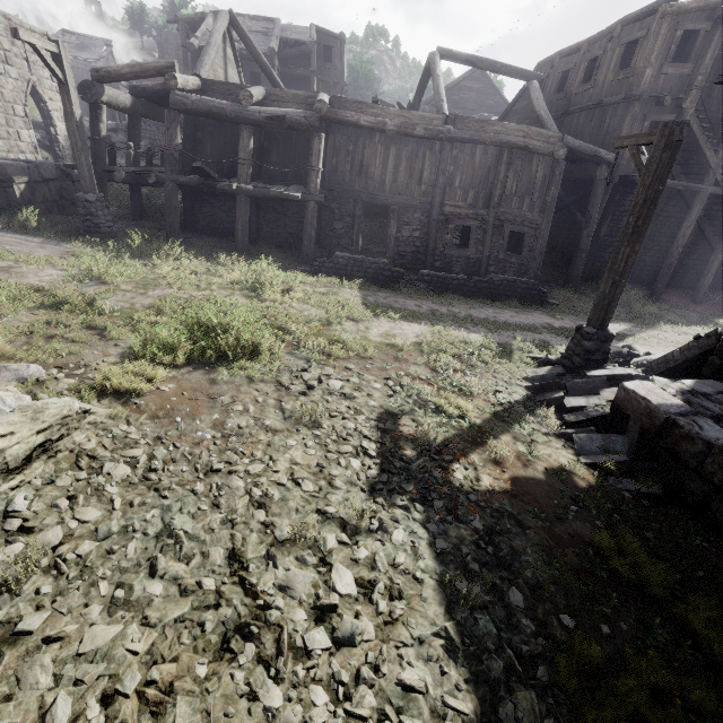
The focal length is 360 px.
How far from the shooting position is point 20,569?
8.84 feet

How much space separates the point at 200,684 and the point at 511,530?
10.4 ft

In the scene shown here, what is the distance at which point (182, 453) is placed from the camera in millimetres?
4094

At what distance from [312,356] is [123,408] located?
307 cm

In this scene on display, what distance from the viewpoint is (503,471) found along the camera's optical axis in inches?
190

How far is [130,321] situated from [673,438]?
889 cm

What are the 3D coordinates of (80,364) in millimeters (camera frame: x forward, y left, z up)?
(5289, 4107, -41)

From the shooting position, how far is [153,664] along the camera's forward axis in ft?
8.13

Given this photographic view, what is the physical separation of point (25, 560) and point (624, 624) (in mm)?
5157

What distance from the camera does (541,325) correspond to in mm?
10930

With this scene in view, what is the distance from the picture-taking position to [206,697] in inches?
93.8

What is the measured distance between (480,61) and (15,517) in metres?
21.9

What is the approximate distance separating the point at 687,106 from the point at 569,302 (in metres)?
8.80

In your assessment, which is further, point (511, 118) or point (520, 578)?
point (511, 118)

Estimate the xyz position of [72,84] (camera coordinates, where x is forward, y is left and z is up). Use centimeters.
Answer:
(979, 782, 751)

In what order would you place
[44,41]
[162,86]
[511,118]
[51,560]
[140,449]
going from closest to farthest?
[51,560]
[140,449]
[44,41]
[162,86]
[511,118]

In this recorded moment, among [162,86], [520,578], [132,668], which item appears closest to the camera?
[132,668]

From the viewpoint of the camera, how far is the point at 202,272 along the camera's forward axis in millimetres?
9742

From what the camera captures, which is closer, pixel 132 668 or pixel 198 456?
pixel 132 668

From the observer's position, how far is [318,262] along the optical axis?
12.0 meters

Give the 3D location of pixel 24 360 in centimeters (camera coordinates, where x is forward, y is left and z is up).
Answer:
(509, 474, 1)

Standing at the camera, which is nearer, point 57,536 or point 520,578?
point 57,536

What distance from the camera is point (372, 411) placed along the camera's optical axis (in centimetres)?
556
